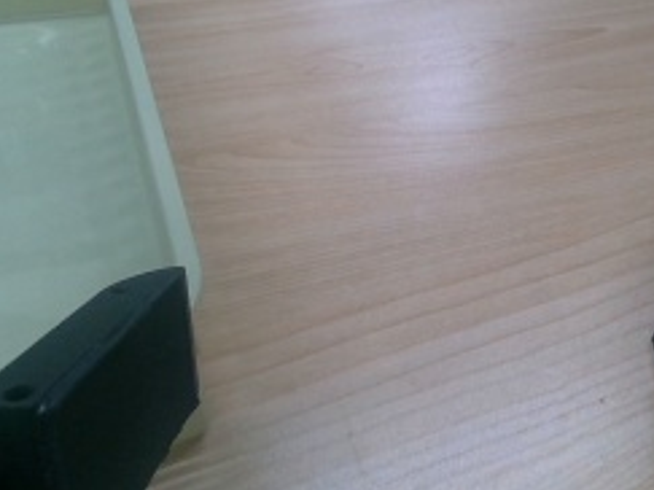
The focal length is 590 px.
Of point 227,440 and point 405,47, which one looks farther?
point 405,47

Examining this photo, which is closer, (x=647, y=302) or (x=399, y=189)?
(x=647, y=302)

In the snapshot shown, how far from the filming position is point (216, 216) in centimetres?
25.7

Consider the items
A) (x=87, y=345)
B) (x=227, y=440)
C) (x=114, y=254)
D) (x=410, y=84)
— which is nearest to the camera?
(x=87, y=345)

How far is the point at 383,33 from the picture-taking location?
13.90 inches

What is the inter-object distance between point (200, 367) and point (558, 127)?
8.61 inches

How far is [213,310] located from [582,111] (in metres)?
0.226

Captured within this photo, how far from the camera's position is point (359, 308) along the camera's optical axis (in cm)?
22.8

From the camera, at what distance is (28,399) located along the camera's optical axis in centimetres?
6.3

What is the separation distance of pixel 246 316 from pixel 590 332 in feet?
0.444

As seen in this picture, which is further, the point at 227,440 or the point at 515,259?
the point at 515,259

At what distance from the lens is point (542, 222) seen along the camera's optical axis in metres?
0.259

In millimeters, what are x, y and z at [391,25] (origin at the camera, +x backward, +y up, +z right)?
(-359, 135, 40)

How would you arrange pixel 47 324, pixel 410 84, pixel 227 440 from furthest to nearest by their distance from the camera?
pixel 410 84 > pixel 47 324 > pixel 227 440

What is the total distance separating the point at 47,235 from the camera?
24.6 centimetres

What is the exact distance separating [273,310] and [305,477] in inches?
2.55

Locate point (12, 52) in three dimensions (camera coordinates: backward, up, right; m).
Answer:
(-0.321, 0.099, -0.161)

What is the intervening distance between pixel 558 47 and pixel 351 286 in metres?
0.226

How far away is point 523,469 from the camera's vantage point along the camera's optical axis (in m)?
0.189

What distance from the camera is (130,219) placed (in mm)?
253

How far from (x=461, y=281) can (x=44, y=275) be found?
16.3 cm

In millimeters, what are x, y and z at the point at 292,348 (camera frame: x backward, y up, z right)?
(-217, -38, -12)

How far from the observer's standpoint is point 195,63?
0.326 m
